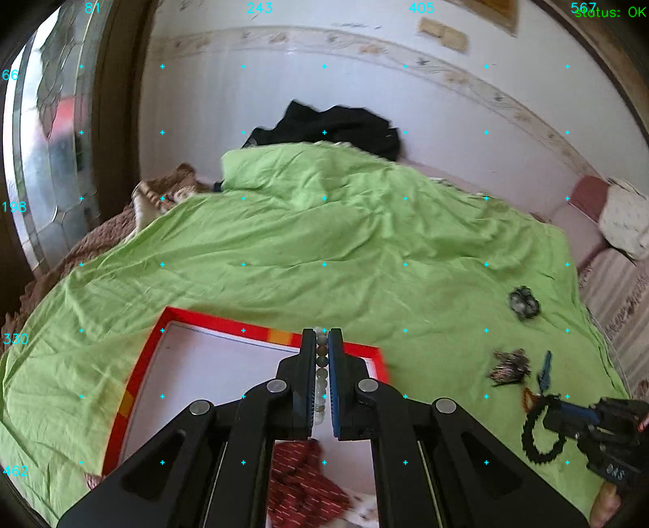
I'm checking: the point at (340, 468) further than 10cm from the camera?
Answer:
yes
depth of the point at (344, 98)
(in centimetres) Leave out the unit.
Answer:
65.0
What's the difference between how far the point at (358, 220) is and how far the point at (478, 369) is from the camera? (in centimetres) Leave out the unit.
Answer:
18.7
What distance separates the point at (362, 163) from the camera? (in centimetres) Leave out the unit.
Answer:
54.8
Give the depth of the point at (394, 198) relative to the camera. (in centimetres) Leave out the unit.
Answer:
51.6
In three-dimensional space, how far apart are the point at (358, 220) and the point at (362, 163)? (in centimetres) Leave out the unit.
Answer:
15.5
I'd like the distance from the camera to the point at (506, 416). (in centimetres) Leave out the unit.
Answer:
24.7
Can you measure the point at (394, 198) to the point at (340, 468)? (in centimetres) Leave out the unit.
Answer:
50.1
